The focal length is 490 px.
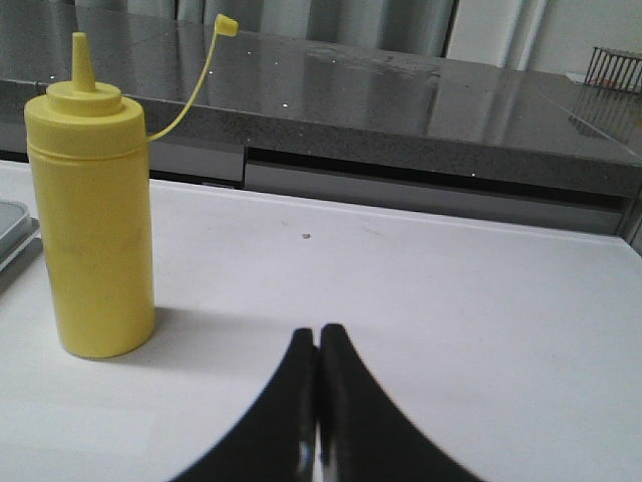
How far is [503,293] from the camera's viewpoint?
0.466 metres

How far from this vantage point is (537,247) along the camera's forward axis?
55.7cm

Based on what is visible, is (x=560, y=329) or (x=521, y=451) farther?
(x=560, y=329)

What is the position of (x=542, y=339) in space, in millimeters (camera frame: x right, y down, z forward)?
(185, 91, 412)

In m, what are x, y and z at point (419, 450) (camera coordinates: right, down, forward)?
(0.014, 0.030, 0.067)

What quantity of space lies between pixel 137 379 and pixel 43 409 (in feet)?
0.178

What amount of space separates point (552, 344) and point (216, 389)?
0.272 metres

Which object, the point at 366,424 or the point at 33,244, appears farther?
the point at 33,244

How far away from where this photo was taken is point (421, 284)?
0.461 m

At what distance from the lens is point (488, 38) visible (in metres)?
1.060

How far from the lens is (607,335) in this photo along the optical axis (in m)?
0.429

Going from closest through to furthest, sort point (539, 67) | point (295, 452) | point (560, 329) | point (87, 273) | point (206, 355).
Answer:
point (295, 452) < point (87, 273) < point (206, 355) < point (560, 329) < point (539, 67)

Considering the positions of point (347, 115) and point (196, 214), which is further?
point (347, 115)

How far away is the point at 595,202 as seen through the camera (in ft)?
1.996

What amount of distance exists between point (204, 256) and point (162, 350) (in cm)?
12.7

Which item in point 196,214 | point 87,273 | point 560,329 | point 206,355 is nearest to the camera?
point 87,273

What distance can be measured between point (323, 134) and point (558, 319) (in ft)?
0.974

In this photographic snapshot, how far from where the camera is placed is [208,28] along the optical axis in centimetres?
101.6

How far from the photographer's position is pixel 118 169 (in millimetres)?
278

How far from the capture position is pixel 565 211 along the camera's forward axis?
601 millimetres

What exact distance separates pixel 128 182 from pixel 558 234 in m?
0.501

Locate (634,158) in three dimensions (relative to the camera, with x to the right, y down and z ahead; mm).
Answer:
(365, -82, 575)

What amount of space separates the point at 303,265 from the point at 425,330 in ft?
0.423
